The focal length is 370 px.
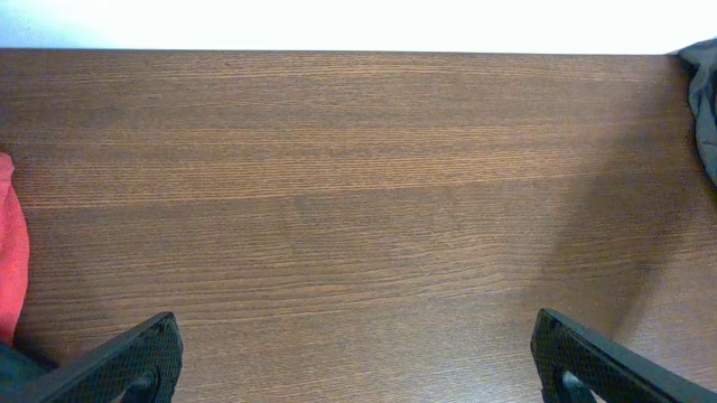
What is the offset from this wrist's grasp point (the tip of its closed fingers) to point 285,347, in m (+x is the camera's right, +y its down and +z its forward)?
(-0.060, 0.086, 0.203)

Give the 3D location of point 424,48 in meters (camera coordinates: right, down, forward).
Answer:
(0.068, -0.163, 0.384)

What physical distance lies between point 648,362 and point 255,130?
32.4 centimetres

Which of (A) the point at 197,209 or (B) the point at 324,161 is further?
(B) the point at 324,161

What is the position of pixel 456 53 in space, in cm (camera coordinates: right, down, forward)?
(10.5, -16.2, 39.3)

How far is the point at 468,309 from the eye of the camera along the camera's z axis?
0.331m

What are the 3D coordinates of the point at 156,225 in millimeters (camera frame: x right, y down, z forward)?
(-171, 20, 304)

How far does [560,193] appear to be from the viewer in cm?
37.5

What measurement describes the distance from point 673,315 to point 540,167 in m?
0.199

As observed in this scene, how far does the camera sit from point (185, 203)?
1.024ft

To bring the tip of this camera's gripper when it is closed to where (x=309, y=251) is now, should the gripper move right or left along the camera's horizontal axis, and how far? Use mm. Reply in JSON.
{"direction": "left", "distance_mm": 43}

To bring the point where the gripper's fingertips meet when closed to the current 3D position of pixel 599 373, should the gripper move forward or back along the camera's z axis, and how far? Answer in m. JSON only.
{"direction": "back", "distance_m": 0.026}

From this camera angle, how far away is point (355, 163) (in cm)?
34.5

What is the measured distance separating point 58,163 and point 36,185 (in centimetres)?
2.3

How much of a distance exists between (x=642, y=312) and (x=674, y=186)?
152mm

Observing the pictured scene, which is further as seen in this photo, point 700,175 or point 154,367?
point 700,175

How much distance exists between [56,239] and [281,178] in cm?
18.5

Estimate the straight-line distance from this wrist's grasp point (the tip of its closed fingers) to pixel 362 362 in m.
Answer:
0.234

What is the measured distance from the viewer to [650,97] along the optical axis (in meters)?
0.425

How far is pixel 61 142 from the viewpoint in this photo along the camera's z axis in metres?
0.306

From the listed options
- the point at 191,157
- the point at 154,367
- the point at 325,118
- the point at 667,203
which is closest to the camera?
the point at 154,367

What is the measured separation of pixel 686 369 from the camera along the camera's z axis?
352 mm

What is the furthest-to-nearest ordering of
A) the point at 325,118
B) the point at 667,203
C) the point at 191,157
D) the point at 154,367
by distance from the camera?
the point at 667,203 > the point at 325,118 > the point at 191,157 > the point at 154,367

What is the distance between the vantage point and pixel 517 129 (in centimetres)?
38.4

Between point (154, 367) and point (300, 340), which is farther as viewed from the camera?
point (300, 340)

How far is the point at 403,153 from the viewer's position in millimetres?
356

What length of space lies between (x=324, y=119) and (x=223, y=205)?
123 mm
